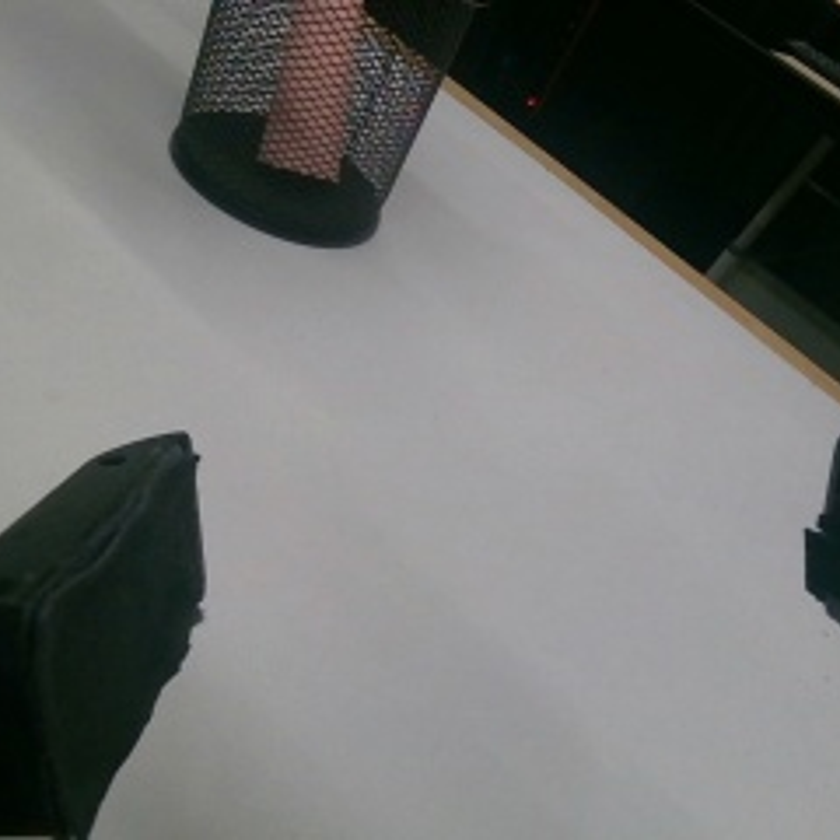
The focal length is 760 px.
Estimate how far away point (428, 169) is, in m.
0.38
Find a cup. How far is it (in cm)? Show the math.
Pixel: (302, 106)
Opposite edges: (198, 65), (419, 132)
Size in the image = sqrt((419 - 198)**2 + (132 - 65)**2) = 231 px
True size ~ 7.7 cm
Distance from the camera = focal length * true size / size in the image = 760 * 7.7 / 231 = 25.3 cm
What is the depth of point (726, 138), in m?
1.58
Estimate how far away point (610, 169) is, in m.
1.76
